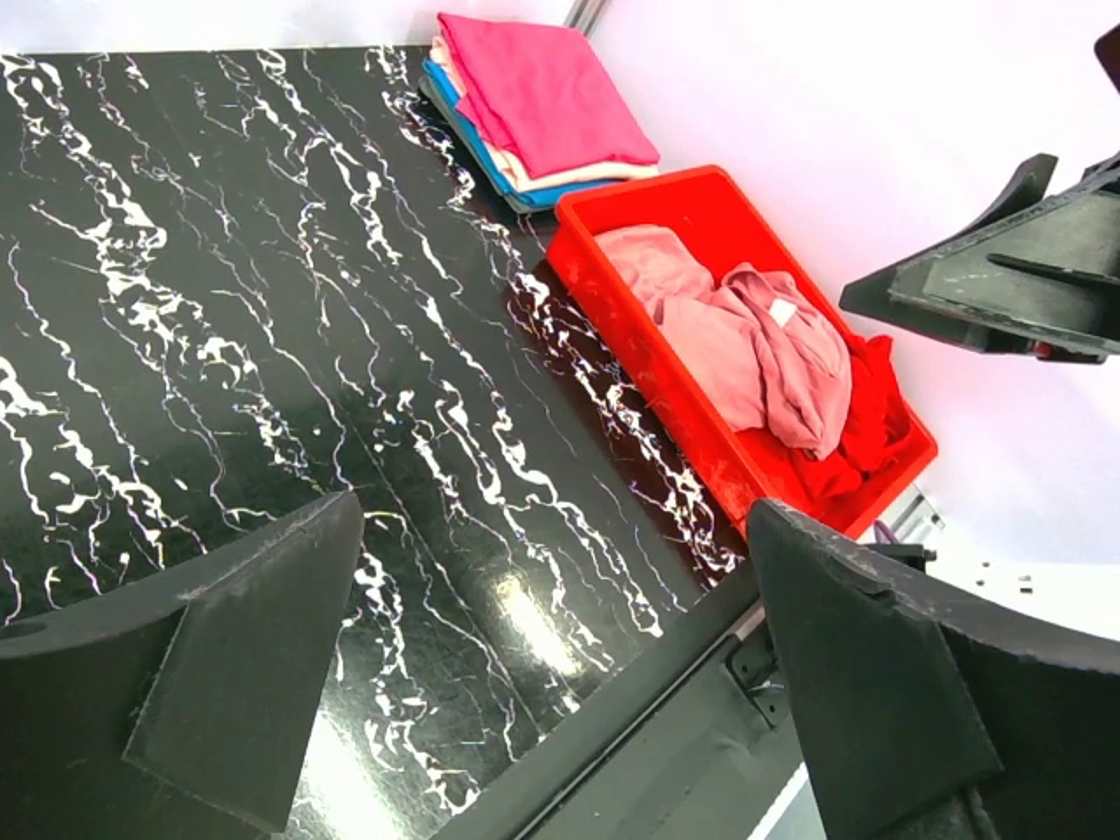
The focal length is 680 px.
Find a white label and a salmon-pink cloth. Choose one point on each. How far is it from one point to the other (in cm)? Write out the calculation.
White label: at (783, 310), depth ≈ 74.7 cm
Salmon-pink cloth: at (756, 345), depth ≈ 73.7 cm
Offset across the image ≈ 5.1 cm
Depth offset = 74.7 - 73.7 = 1.0 cm
Total distance = sqrt(offset across the image^2 + depth offset^2) = sqrt(5.1^2 + 1.0^2) = 5.2 cm
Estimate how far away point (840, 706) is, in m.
0.103
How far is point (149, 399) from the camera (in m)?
0.485
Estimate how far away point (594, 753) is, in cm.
51.5
